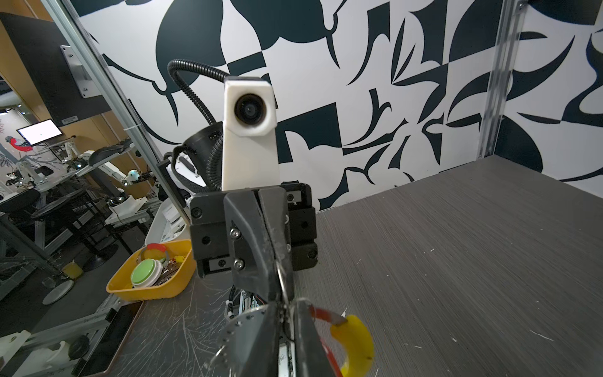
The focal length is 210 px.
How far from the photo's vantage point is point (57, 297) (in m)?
2.007

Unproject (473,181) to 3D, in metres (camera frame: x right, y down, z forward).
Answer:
(0.537, -0.026, 0.609)

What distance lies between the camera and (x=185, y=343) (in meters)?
0.470

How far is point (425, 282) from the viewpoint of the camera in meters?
0.428

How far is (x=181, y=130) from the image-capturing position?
606 mm

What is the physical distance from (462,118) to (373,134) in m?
0.291

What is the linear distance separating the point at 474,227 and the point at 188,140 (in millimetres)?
619

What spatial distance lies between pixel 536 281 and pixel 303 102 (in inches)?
23.62

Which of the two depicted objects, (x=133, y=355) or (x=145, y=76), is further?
(x=145, y=76)

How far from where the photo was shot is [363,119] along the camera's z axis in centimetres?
64.6

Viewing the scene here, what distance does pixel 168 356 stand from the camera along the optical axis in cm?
45.8

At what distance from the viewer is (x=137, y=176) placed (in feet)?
3.353

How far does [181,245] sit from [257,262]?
664 mm

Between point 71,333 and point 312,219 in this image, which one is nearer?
point 312,219

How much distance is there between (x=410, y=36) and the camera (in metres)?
0.556

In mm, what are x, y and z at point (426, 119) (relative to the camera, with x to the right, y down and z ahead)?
(438, -209, 667)

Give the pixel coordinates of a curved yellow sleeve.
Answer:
[354, 340]
